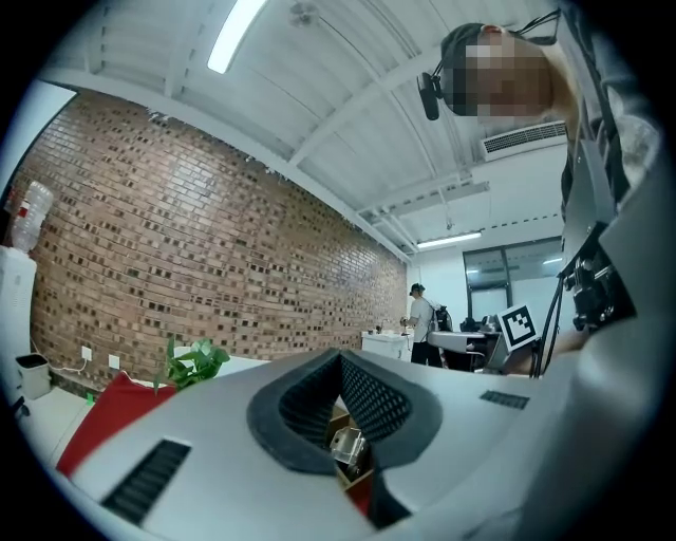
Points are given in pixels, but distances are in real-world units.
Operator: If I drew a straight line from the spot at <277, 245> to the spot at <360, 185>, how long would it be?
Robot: 201 centimeters.
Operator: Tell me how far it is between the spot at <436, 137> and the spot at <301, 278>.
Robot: 271 centimeters.
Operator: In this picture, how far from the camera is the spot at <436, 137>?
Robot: 165 centimeters.
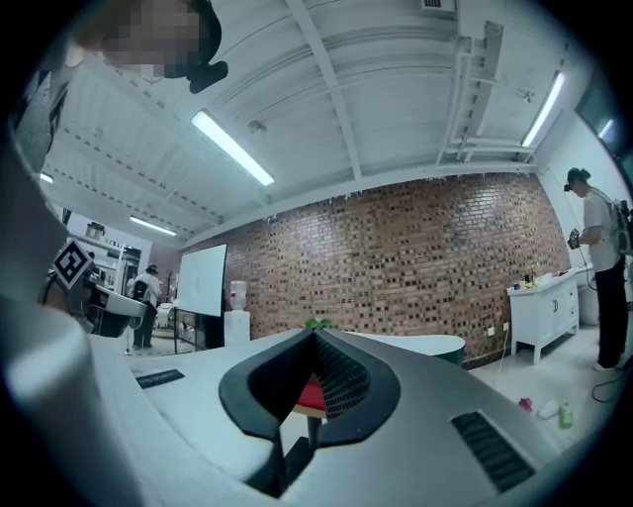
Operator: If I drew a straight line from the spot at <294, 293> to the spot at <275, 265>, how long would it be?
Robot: 65 centimeters.
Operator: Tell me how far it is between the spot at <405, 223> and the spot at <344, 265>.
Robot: 114 centimeters.
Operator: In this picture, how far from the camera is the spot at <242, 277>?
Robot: 296 centimeters.
